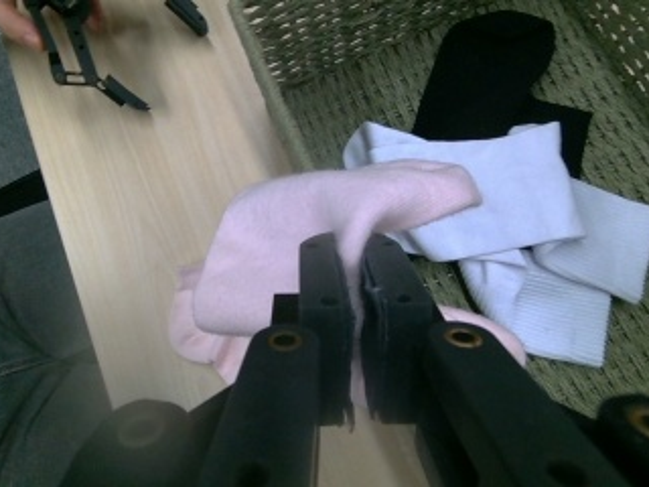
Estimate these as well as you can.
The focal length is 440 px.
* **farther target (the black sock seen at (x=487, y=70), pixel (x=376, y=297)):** The black sock seen at (x=487, y=70)
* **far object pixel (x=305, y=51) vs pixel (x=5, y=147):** Pixel (x=5, y=147)
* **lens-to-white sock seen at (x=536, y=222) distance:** 29.0 centimetres
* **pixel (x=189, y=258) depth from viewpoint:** 34.5 centimetres
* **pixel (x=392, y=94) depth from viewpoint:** 34.8 centimetres
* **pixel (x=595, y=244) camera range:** 29.9 centimetres
